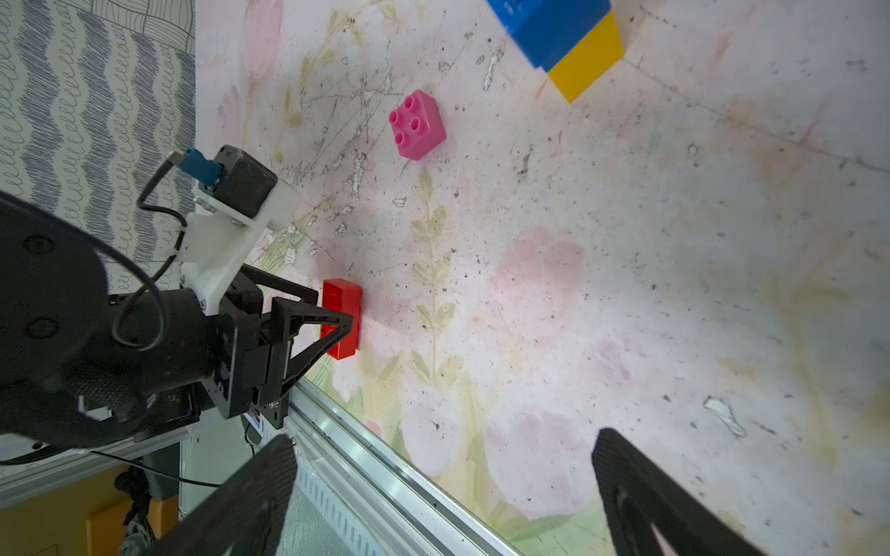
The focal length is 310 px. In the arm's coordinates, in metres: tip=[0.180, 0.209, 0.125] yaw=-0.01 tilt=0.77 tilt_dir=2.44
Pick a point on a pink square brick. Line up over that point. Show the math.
Pink square brick: at (418, 123)
Where the gripper would land: (557, 361)
Gap right in the picture ≈ -0.083 m
Gap up in the picture ≈ 0.144 m
Picture right, in the arm's axes = (cos(yaw), sin(yaw)) = (cos(-0.01), sin(-0.01)) = (1.000, -0.010)
Picture up, in the arm's axes = (-sin(yaw), cos(yaw)) = (0.010, 1.000)
Move = gap right × picture right + gap up × picture up = -0.083 × (1.000, -0.010) + 0.144 × (0.010, 1.000) = (-0.082, 0.145) m
Goal = tip + move = (0.180, 0.209) + (-0.082, 0.145) = (0.098, 0.354) m
Distance to move = √((-0.082)² + 0.145²) = 0.167 m
Lined up before moving (within 0.02 m)? 0.167 ≥ 0.02, so no
